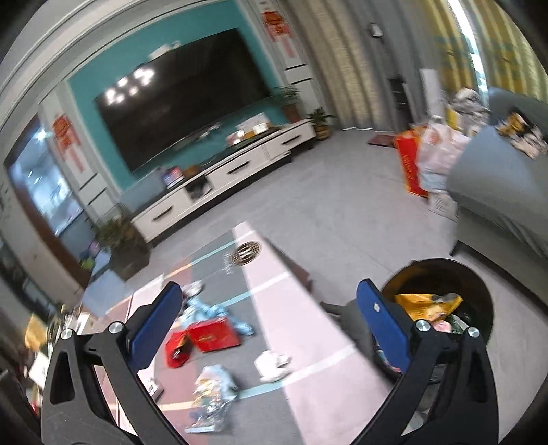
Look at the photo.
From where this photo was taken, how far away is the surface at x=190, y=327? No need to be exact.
I'd estimate 0.33 meters.

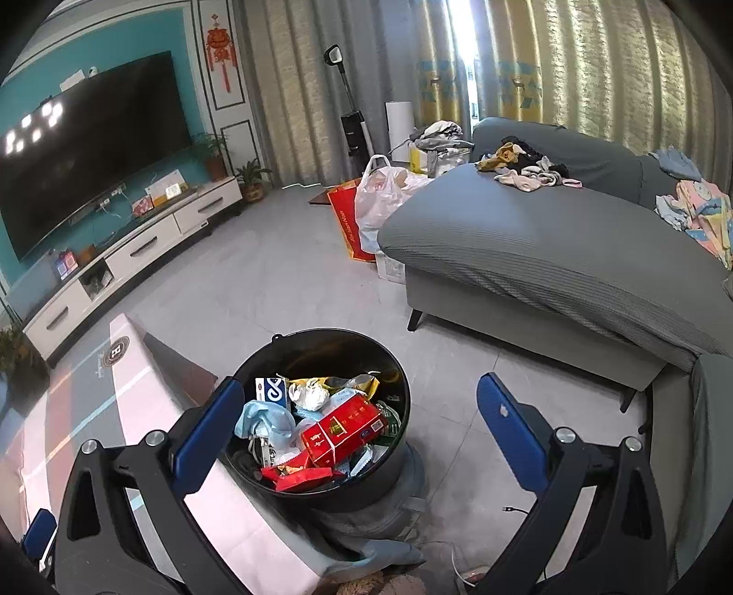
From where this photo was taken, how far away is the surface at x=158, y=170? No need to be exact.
I'd estimate 1.58 meters.

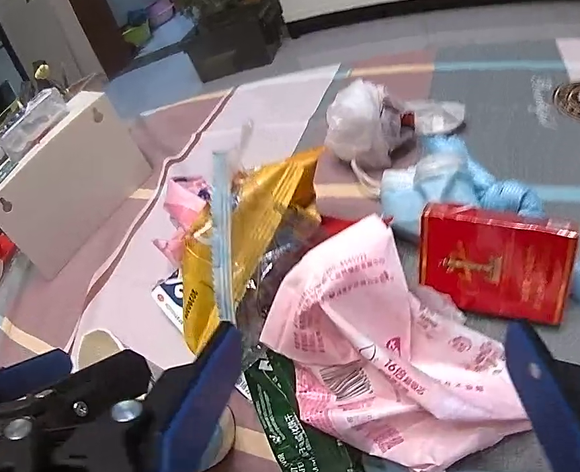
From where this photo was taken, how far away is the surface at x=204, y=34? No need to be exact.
I'd estimate 1.65 meters.

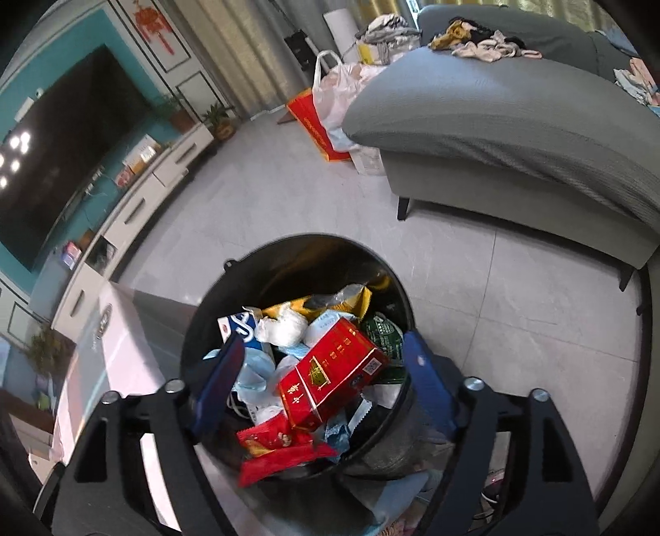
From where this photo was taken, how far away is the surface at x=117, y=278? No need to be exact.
I'd estimate 1.44 meters.

